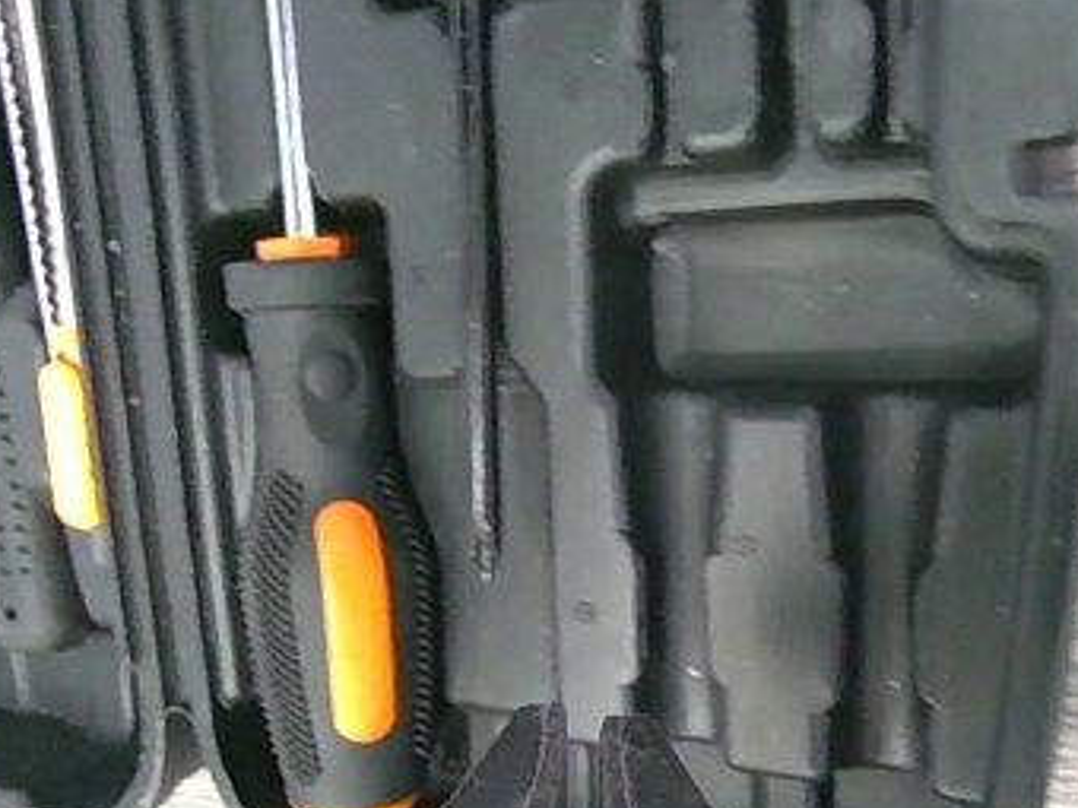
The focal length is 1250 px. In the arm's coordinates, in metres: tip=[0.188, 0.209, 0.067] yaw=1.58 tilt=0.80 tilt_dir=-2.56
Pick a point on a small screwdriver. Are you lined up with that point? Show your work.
Small screwdriver: pixel (337, 556)
Going straight down, the gripper lands at: (705, 662)
Gap right in the image ≈ -0.061 m
Gap up in the image ≈ 0.012 m
Image right, in the arm's axes = (cos(yaw), sin(yaw)) = (cos(1.58), sin(1.58)) = (-0.009, 1.000)
Image up, in the arm's axes = (-sin(yaw), cos(yaw)) = (-1.000, -0.009)
Move = gap right × image right + gap up × image up = -0.061 × (-0.009, 1.000) + 0.012 × (-1.000, -0.009) = (-0.011, -0.061) m
Target = tip + move = (0.188, 0.209) + (-0.011, -0.061) = (0.177, 0.148) m
Length of the move = √((-0.011)² + (-0.061)²) = 0.062 m
Lined up (within 0.02 m)? 0.062 ≥ 0.02, so no
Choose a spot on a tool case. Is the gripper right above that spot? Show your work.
Tool case: pixel (800, 258)
Going straight down, the gripper lands at: (705, 662)
Gap right in the image ≈ 0.007 m
Gap up in the image ≈ 0.058 m
Image right, in the arm's axes = (cos(yaw), sin(yaw)) = (cos(1.58), sin(1.58)) = (-0.009, 1.000)
Image up, in the arm's axes = (-sin(yaw), cos(yaw)) = (-1.000, -0.009)
Move = gap right × image right + gap up × image up = 0.007 × (-0.009, 1.000) + 0.058 × (-1.000, -0.009) = (-0.058, 0.006) m
Target = tip + move = (0.188, 0.209) + (-0.058, 0.006) = (0.130, 0.215) m
Length of the move = √((-0.058)² + 0.006²) = 0.058 m
Lined up (within 0.02 m)? 0.058 ≥ 0.02, so no
